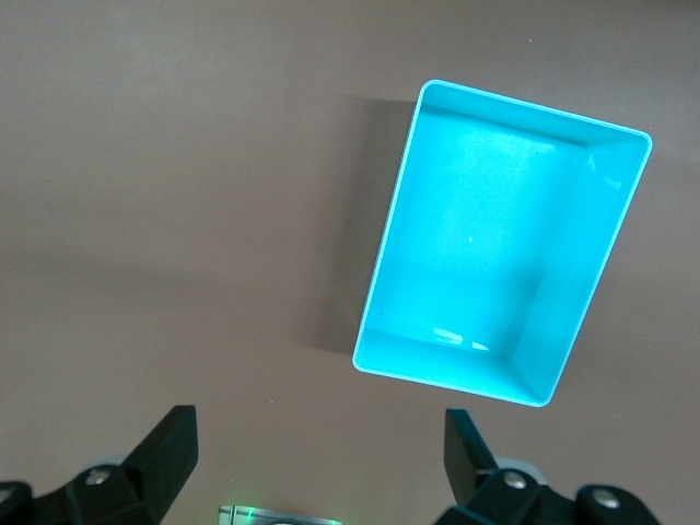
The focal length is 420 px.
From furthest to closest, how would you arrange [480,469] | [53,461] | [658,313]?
[53,461]
[658,313]
[480,469]

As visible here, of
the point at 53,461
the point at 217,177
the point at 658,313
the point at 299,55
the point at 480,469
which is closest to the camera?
the point at 480,469

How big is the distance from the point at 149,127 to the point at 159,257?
166mm

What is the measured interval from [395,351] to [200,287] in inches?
10.78

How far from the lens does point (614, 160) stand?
1.547 feet

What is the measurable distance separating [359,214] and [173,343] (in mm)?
318

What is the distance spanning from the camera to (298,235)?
0.552m

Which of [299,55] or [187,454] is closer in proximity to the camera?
[187,454]

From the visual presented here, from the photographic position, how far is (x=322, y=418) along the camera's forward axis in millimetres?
622

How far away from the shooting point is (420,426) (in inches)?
24.55

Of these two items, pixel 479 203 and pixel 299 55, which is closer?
pixel 299 55

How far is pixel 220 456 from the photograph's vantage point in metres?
0.640

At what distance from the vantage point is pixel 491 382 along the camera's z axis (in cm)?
52.3

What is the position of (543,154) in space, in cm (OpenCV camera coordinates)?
(23.7, -13.6, 52.3)

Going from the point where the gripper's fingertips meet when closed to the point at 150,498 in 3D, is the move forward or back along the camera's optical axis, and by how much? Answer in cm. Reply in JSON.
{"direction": "back", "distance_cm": 4.8}

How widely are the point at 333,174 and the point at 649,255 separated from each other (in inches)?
16.93

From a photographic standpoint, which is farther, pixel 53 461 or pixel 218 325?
pixel 53 461

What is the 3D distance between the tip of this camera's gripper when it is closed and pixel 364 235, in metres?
0.401

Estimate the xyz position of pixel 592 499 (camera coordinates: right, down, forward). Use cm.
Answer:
(5.5, 5.4, 9.5)

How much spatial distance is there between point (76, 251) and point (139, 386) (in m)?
0.211

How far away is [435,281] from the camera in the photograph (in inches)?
22.28

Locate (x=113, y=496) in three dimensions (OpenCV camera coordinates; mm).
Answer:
(-57, 55, 99)

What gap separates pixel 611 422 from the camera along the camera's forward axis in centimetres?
62.1

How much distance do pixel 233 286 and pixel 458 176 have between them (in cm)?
32.8

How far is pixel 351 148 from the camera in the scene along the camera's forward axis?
0.524 m

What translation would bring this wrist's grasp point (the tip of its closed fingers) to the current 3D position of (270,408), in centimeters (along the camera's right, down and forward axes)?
(-10.9, 15.2, 45.4)

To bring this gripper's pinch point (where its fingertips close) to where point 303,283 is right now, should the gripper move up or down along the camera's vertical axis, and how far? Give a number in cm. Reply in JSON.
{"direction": "up", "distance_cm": 3.3}
